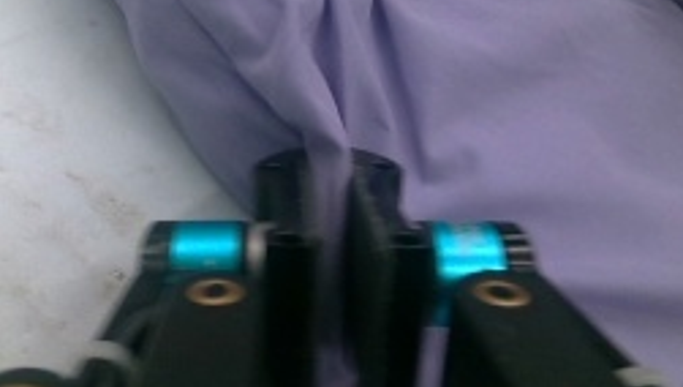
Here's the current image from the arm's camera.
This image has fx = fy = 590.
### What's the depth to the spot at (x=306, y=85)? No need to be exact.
10 centimetres.

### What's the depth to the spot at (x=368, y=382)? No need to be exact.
9 centimetres.

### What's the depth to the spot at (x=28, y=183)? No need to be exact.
10 centimetres.

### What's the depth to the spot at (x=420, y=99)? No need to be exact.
13 centimetres.

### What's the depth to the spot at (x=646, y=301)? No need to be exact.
12 centimetres.

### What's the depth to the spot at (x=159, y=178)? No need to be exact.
11 centimetres.

